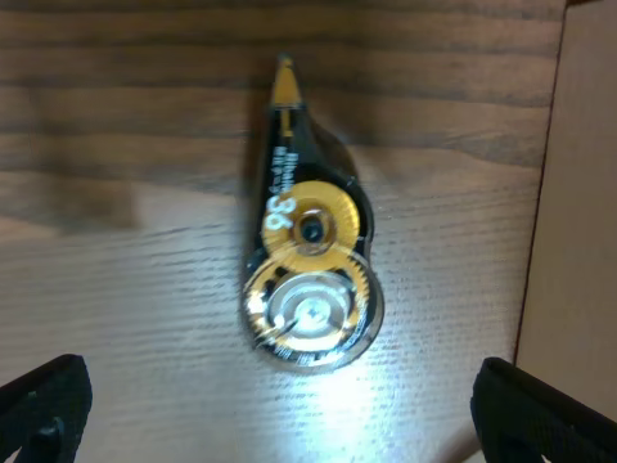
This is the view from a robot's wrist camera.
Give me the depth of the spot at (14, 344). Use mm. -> 136 mm or so.
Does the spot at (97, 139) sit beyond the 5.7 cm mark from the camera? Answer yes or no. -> yes
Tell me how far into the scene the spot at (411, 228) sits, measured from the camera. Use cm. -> 14.3 cm from the camera.
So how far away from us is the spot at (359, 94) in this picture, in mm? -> Roughly 125 mm from the viewpoint.
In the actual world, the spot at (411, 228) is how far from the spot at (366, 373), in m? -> About 0.060 m.
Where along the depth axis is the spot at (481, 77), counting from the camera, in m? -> 0.129 m or so.
